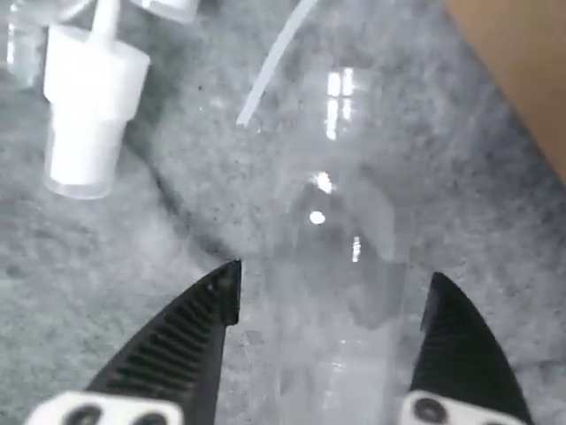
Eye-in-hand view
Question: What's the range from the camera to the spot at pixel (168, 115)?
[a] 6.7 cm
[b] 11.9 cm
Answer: b

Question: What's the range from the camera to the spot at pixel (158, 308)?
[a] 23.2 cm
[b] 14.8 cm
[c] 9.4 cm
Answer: b

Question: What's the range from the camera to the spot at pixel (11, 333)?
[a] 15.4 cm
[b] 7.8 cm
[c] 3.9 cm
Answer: a

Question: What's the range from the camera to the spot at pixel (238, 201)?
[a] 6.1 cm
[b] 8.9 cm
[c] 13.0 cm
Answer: c

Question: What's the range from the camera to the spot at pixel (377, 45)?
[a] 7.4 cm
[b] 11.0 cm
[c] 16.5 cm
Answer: b

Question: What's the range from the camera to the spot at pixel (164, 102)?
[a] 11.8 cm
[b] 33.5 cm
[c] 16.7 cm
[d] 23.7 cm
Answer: a

